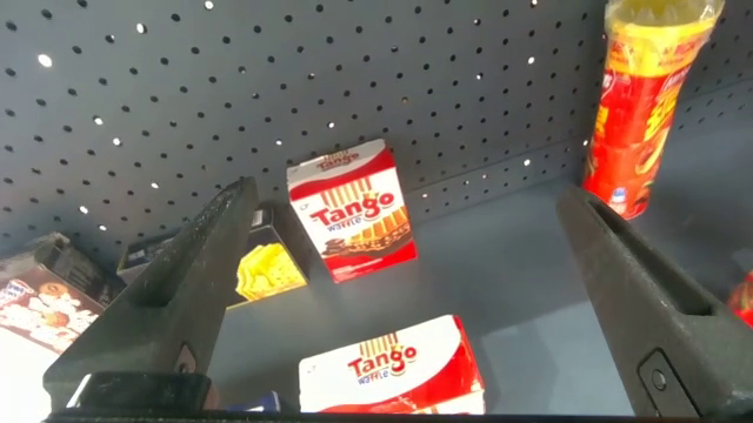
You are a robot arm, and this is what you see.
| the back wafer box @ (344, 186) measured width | 9.6 cm |
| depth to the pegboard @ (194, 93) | 31.3 cm |
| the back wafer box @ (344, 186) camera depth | 34.4 cm |
